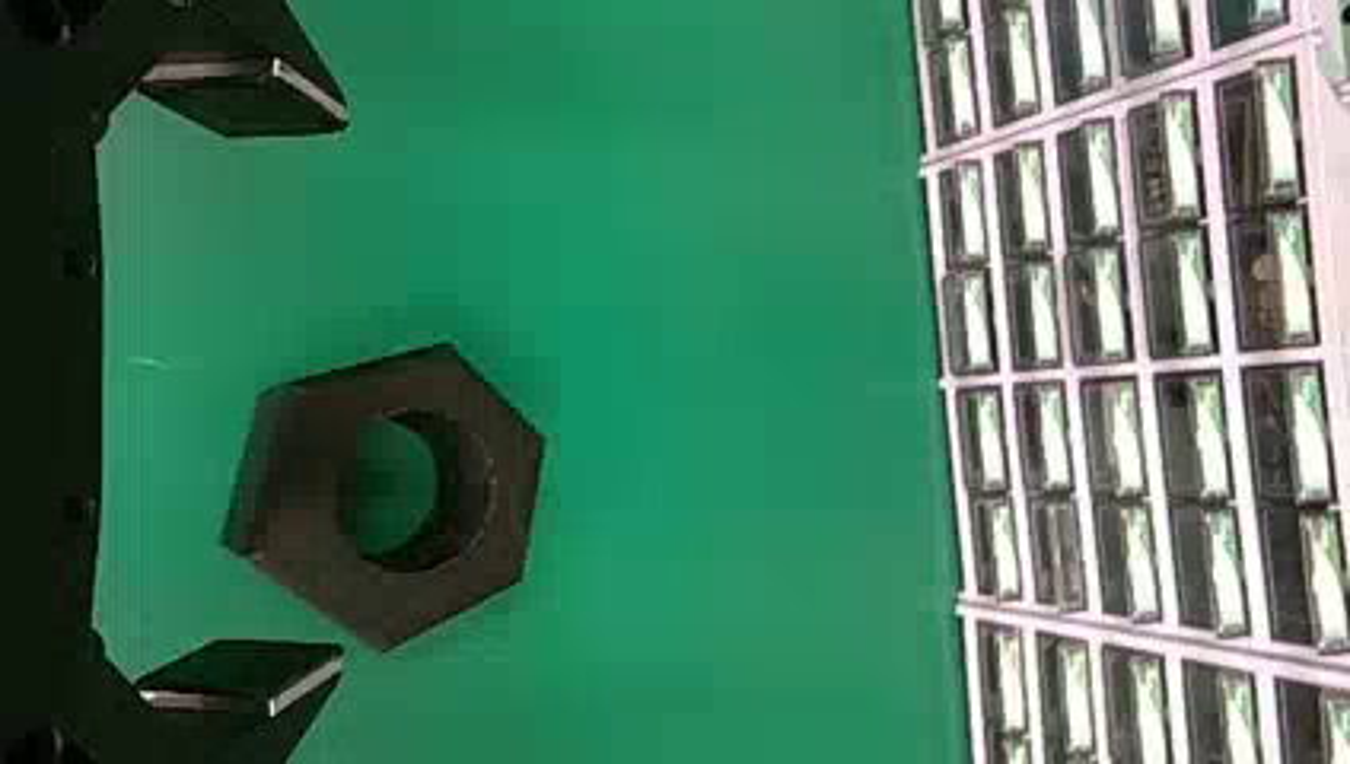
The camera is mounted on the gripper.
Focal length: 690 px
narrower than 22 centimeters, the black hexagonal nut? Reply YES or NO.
YES.

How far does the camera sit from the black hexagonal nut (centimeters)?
20.8

